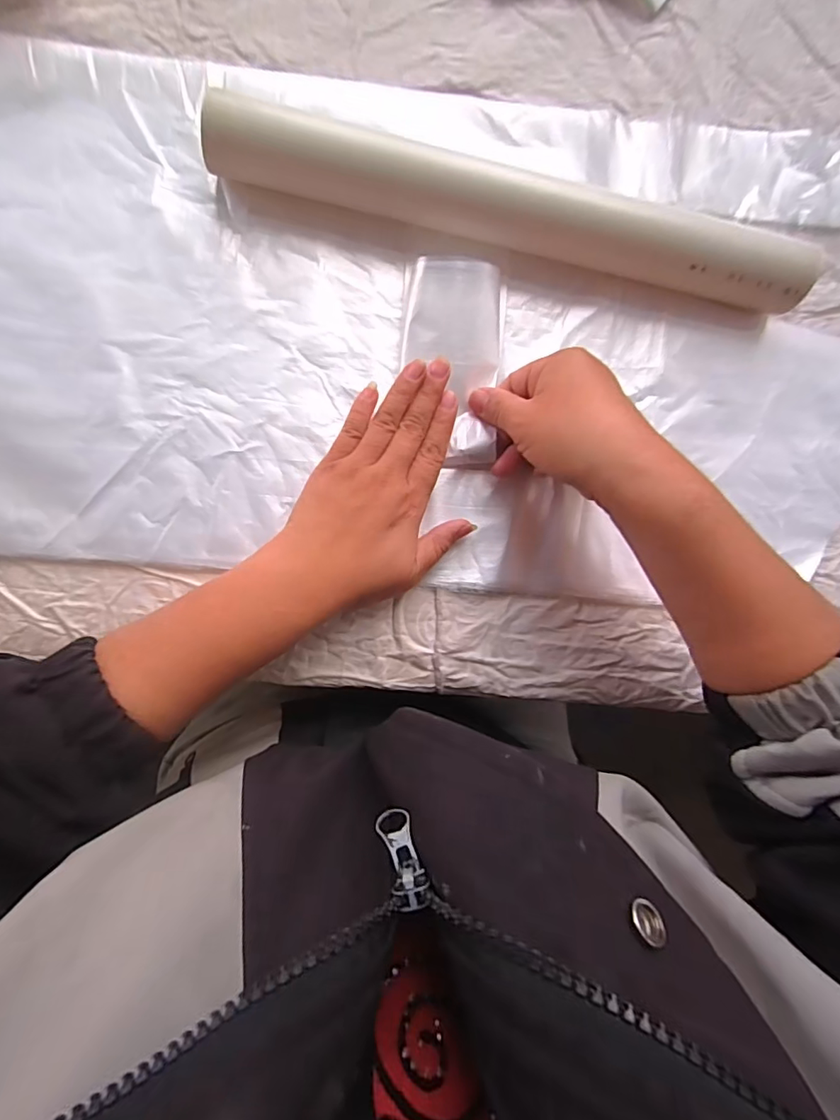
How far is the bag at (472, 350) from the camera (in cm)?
31.0
